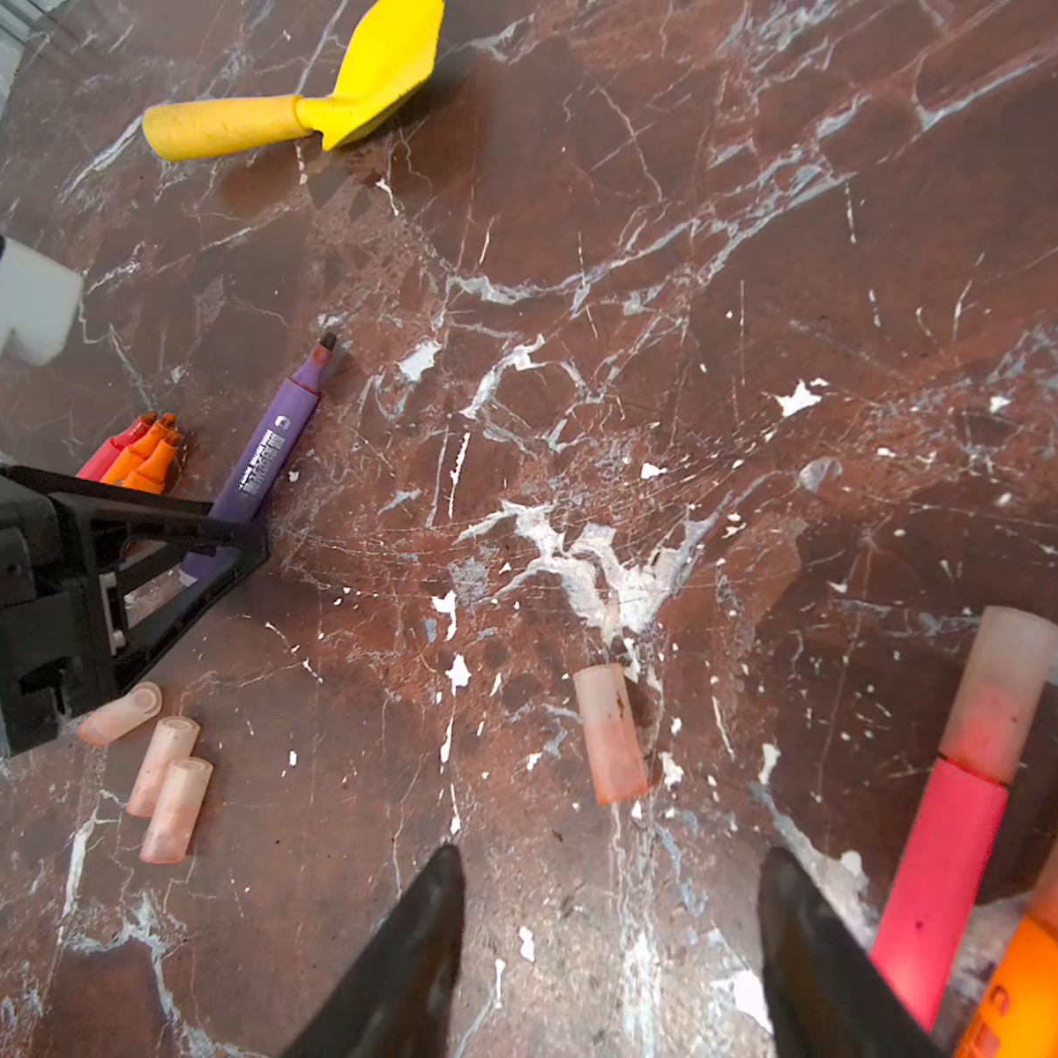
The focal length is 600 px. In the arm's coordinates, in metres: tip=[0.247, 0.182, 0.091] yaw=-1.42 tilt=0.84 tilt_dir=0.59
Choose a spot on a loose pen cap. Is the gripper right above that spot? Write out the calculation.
Loose pen cap: pixel (609, 733)
Spot straight below the gripper: (724, 803)
Error right in the picture ≈ -0.030 m
Error up in the picture ≈ 0.018 m
Picture right, in the arm's axes = (cos(yaw), sin(yaw)) = (cos(-1.42), sin(-1.42)) = (0.150, -0.989)
Picture up, in the arm's axes = (-sin(yaw), cos(yaw)) = (0.989, 0.150)
Move = error right × picture right + error up × picture up = -0.030 × (0.150, -0.989) + 0.018 × (0.989, 0.150) = (0.013, 0.032) m
Goal = tip + move = (0.247, 0.182) + (0.013, 0.032) = (0.260, 0.214) m
Length of the move = √(0.013² + 0.032²) = 0.035 m
Lined up (within 0.02 m)? 0.035 ≥ 0.02, so no
